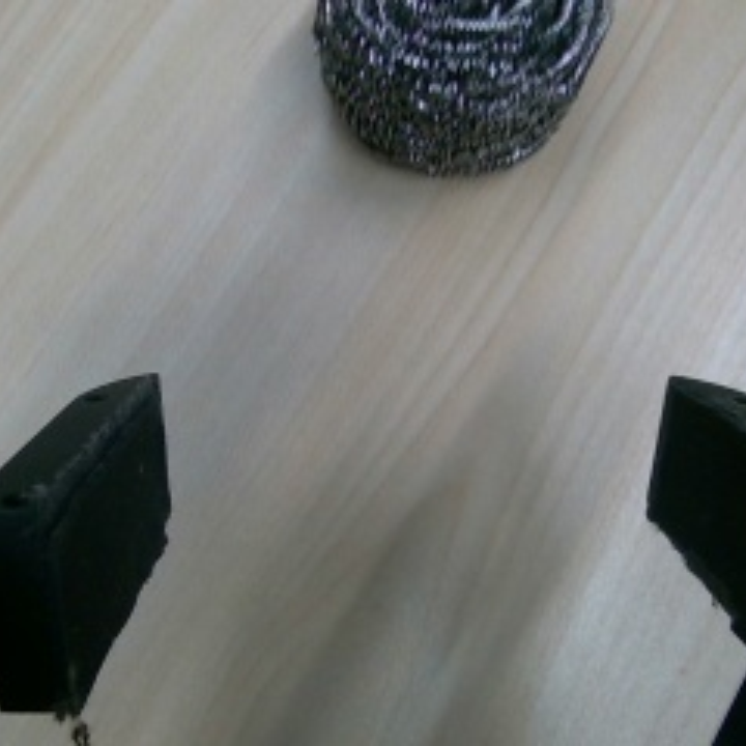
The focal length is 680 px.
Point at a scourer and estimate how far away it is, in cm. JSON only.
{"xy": [461, 79], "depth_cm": 12.1}
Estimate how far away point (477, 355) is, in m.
0.149
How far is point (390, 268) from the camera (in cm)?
15.3
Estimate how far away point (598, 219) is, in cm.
15.4
